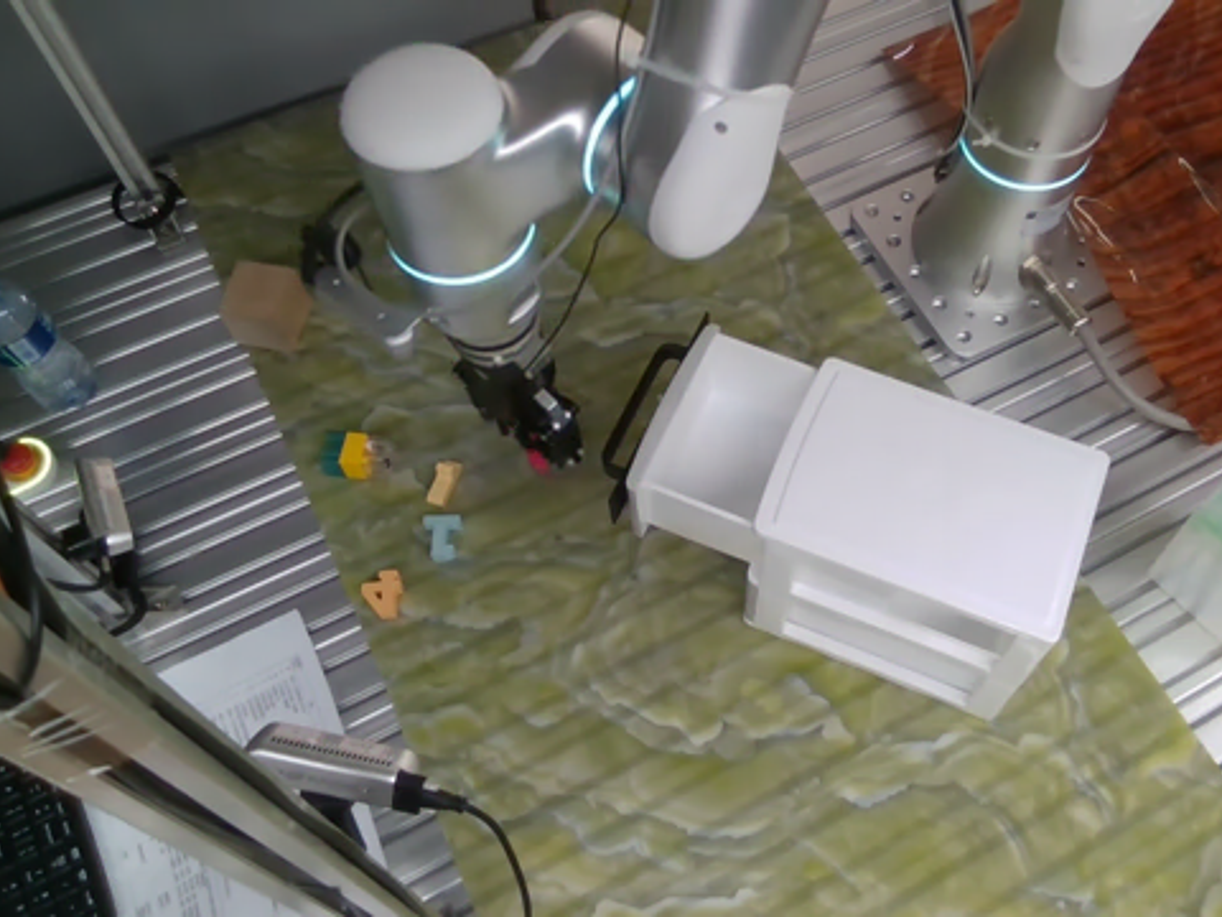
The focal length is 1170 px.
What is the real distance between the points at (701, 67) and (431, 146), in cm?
16.2
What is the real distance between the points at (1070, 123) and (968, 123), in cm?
10.4
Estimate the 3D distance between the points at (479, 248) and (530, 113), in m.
0.100
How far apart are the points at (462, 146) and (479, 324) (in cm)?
17.1
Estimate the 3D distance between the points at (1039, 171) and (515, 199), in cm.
52.2
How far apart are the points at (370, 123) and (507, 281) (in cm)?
16.8
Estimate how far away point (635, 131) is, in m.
0.715
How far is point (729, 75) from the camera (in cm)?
67.9
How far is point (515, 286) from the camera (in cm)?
81.6
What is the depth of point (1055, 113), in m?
0.998
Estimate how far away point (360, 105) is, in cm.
65.6
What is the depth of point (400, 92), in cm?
65.4
